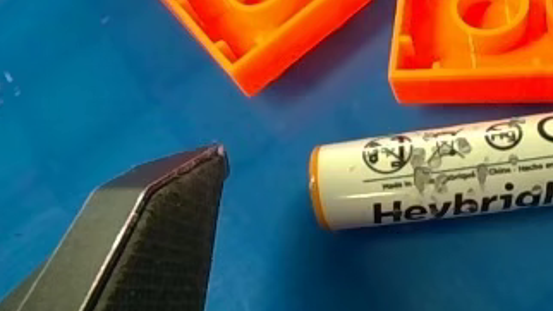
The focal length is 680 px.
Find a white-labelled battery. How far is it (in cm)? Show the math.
Pixel: (473, 167)
Edges: (465, 125), (477, 215)
Apparent size = sqrt((477 - 465)^2 + (215 - 125)^2) = 91 px
Actual size: about 1.4 cm
Distance from the camera = focal length * actual size / apparent size = 680 * 1.4 / 91 = 10.5 cm
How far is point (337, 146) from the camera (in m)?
0.109
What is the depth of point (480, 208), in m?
0.105
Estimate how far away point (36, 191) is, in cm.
13.5
